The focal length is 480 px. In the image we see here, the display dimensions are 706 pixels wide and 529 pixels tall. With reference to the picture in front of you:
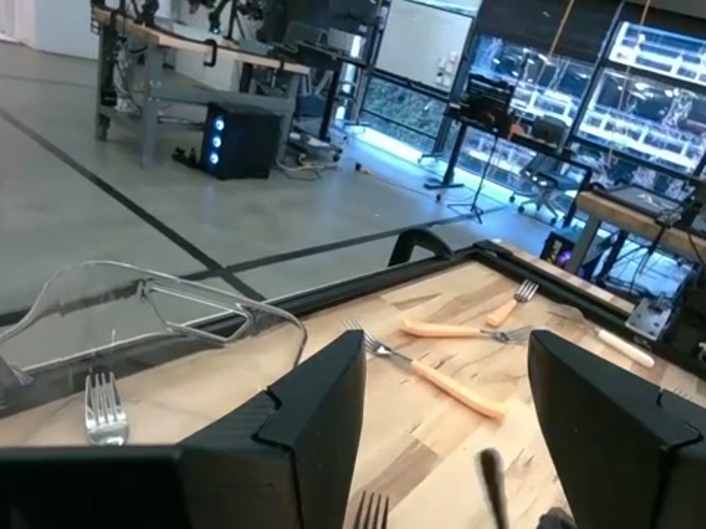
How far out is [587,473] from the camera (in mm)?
75

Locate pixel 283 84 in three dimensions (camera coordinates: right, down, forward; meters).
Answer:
(-0.519, -1.367, 3.695)

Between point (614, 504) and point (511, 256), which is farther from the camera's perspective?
point (511, 256)

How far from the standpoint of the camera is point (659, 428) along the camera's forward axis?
5.8 centimetres

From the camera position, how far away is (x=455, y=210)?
13.674ft

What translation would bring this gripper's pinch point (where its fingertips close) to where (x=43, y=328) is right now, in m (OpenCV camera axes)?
(-0.219, 0.021, 0.218)

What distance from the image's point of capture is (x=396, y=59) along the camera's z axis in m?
5.015

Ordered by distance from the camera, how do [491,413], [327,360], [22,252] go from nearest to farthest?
[327,360], [491,413], [22,252]

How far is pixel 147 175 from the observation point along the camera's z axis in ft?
10.452

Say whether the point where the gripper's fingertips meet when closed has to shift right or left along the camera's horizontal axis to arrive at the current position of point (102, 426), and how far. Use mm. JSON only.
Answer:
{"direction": "left", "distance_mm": 190}

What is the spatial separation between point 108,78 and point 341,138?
7.466 ft

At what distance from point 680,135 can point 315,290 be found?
14.176 ft

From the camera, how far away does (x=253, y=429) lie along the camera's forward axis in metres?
0.063

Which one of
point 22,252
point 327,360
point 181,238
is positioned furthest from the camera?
point 181,238

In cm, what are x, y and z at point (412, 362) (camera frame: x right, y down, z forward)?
(6.5, 10.6, 51.1)

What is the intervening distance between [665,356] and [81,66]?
6.299 meters

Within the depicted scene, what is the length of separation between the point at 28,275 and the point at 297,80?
237.7cm

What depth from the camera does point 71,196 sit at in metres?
2.651

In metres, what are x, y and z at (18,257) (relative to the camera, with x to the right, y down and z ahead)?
(-1.320, -0.025, 2.026)

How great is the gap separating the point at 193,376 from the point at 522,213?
14.267ft

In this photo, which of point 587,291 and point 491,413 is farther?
point 587,291

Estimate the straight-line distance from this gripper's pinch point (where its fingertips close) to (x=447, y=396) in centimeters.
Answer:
39.6

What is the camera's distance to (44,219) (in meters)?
2.356

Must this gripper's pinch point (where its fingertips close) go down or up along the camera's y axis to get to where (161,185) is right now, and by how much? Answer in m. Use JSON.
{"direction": "up", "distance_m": 0.507}

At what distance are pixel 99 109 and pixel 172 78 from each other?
1.920 feet

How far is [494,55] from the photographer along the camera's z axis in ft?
14.854

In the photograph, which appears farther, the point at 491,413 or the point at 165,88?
the point at 165,88
